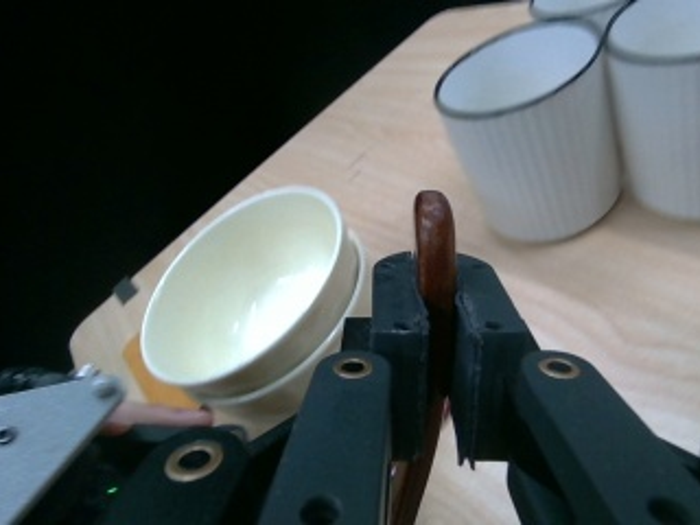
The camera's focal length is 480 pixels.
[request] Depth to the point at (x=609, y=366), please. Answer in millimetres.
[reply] 206mm
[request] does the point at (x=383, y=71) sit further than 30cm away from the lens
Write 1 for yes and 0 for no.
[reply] 1
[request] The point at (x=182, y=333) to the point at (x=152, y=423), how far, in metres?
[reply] 0.080m
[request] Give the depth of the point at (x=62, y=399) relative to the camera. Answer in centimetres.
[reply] 14.7cm
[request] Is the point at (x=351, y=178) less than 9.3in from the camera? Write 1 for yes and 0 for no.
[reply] 0
